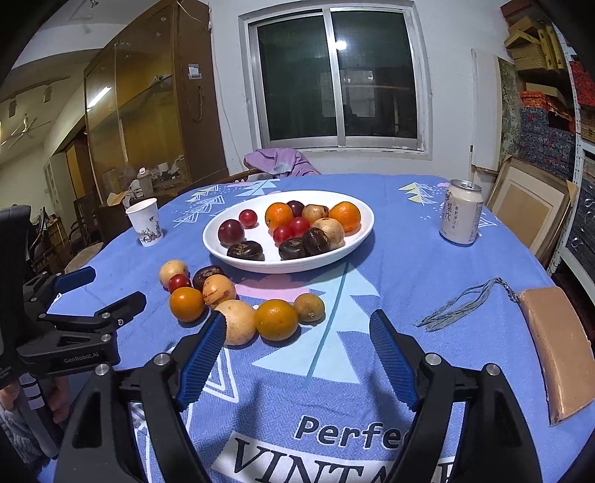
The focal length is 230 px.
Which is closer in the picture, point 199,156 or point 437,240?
point 437,240

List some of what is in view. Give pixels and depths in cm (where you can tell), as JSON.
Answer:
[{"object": "brown flat block", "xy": [558, 349]}, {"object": "white plate", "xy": [283, 266], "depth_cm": 23.4}, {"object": "tassel cord", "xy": [461, 311]}, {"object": "drink can", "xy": [461, 212], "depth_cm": 26.2}, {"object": "paper cup", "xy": [145, 221], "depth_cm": 37.1}]

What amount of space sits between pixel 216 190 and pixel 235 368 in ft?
1.99

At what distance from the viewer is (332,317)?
0.696 feet

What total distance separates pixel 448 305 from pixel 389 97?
1473 millimetres

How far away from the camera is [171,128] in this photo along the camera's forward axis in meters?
1.05

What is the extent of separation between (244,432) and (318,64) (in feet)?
5.57

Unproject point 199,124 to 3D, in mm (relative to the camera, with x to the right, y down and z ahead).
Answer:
(-604, -789, 1146)

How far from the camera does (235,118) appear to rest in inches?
51.69

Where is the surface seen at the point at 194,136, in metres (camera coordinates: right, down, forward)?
(-0.615, -0.696, 1.128)

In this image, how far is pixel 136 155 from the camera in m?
1.35

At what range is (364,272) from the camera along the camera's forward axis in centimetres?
26.5

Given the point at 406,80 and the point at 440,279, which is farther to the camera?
the point at 406,80

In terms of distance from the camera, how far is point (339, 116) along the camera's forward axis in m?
1.27

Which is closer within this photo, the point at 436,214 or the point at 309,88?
the point at 436,214

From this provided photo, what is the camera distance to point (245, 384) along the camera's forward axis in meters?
0.16

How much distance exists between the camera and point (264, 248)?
1.061 ft

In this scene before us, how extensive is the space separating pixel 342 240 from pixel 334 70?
1.41 meters
